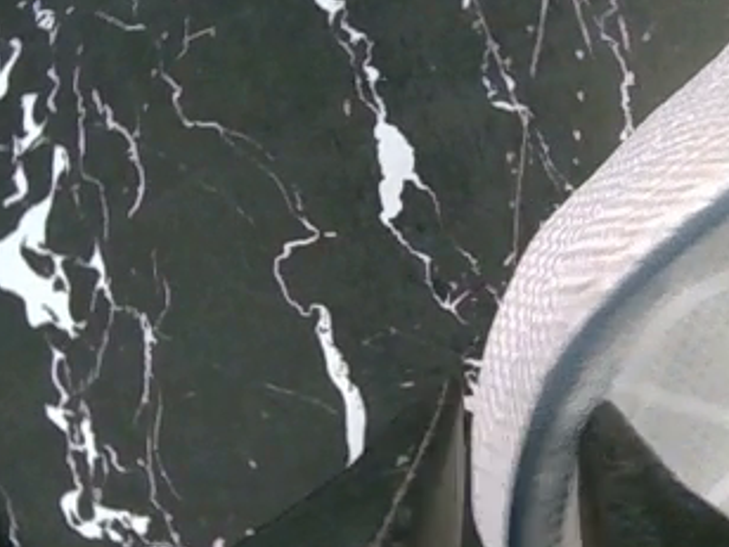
Need depth of pixel (x=105, y=15) from the camera. (Unit: metres) A rough figure will do. Answer in a sentence.
It's roughly 0.33 m from the lens.

Need depth of pixel (x=259, y=110) from the camera. (Unit: metres) A rough figure will do. Answer in a sentence.
It's roughly 0.31 m from the lens.

Need depth of pixel (x=98, y=3) from the camera. (Unit: metres) A rough figure will do. Answer in a sentence.
It's roughly 0.33 m from the lens.

Need depth of pixel (x=261, y=354) from the camera. (Unit: metres) A rough figure will do. Answer in a sentence.
It's roughly 0.31 m from the lens.

